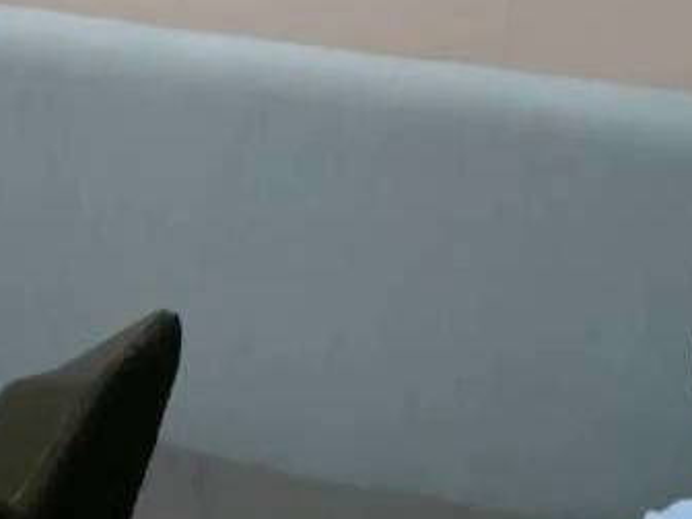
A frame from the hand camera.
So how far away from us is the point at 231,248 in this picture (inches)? 31.5
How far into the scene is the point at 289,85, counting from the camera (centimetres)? 77.4
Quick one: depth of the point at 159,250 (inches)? 32.0
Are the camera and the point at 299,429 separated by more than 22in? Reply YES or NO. YES
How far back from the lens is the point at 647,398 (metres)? 0.742
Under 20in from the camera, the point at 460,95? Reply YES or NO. NO
